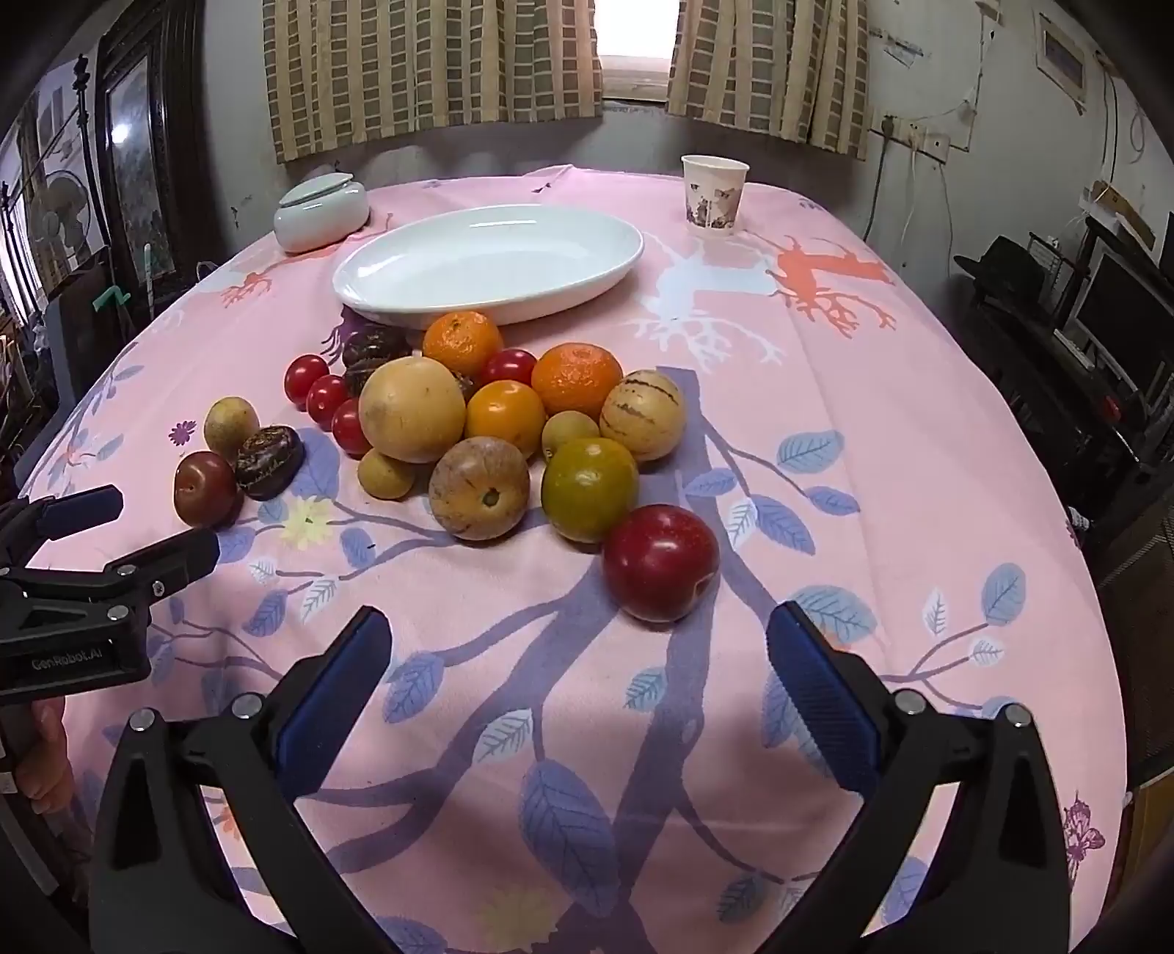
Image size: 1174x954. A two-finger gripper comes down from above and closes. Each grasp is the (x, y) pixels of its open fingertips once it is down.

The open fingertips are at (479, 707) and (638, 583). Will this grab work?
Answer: No

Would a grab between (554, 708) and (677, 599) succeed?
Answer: No

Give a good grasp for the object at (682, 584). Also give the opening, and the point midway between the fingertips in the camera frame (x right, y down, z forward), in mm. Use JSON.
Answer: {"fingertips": [[572, 553], [737, 594]], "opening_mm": 62, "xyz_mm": [27, 34, 159]}

